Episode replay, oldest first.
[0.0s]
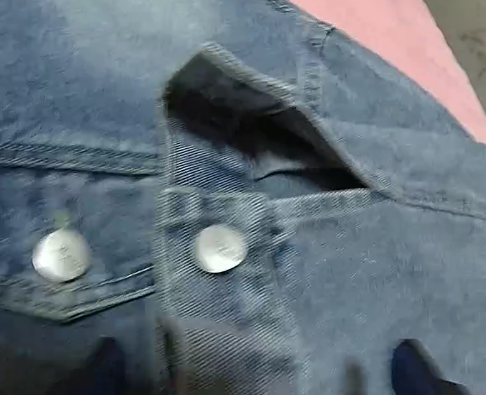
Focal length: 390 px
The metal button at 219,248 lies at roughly 123 mm from the camera.
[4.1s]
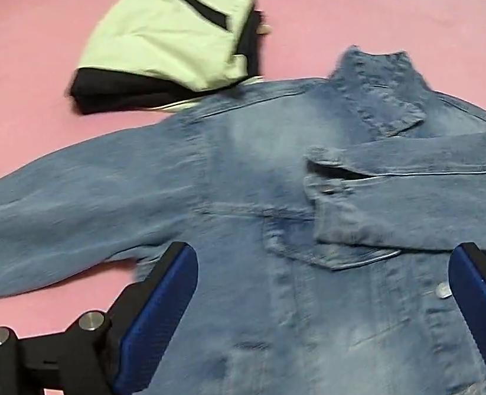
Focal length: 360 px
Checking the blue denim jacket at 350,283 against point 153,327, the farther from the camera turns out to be the blue denim jacket at 350,283.
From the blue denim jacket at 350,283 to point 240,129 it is 232 mm.
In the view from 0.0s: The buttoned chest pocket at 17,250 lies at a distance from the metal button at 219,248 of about 63 mm.
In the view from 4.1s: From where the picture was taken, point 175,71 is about 459 mm away.
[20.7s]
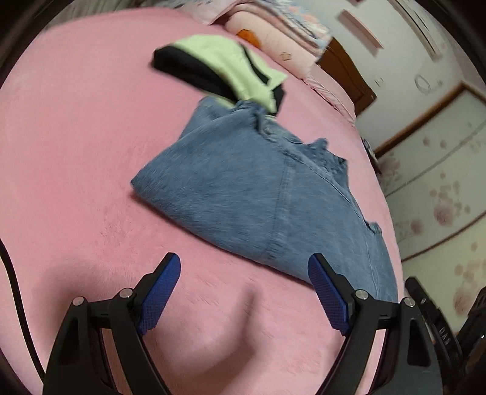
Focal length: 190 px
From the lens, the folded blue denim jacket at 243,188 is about 202 mm away.
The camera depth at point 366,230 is 390 mm.
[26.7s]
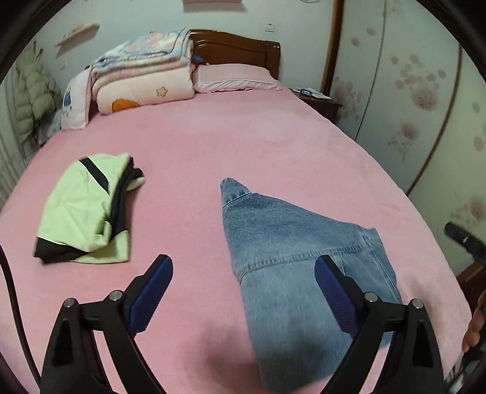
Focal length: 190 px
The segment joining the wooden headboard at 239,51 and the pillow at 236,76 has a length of 368 mm.
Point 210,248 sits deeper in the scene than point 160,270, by 227 mm.
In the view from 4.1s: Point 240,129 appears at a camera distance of 448 mm.
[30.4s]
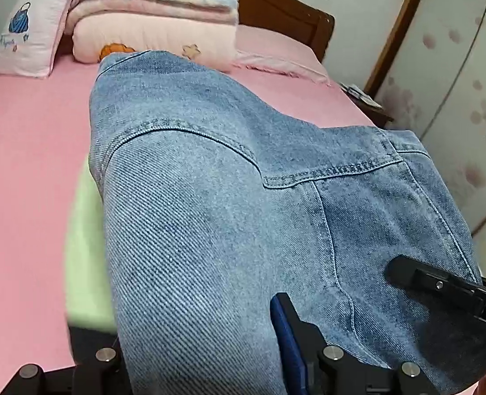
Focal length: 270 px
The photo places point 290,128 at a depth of 207 mm.
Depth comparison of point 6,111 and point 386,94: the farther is point 386,94.
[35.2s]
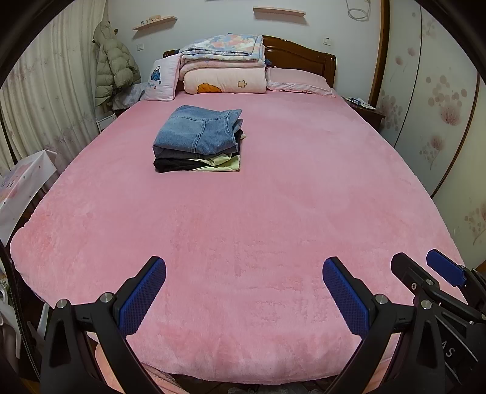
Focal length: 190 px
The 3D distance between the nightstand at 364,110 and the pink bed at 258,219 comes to 1745 mm.
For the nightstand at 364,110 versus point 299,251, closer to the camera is point 299,251.
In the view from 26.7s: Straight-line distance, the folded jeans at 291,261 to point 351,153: 569 mm.
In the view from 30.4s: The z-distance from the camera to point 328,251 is 155 mm.
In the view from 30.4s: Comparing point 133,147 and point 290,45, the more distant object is point 290,45.
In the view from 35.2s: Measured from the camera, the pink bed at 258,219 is 408 mm away.
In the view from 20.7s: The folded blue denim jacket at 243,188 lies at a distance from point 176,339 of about 158 mm.
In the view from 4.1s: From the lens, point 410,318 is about 295 mm away.
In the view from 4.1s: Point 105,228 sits 354 mm from the camera.
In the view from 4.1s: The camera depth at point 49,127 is 463 mm.
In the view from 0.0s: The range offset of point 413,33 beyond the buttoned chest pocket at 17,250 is 273 mm.
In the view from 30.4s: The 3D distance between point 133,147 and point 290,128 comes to 130 mm.
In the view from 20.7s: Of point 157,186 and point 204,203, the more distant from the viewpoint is point 204,203.
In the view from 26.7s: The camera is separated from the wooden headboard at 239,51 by 1208 mm.
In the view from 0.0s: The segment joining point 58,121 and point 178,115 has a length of 45 mm.
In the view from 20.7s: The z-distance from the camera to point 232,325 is 123 mm.
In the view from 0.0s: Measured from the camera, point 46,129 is 111 mm away.
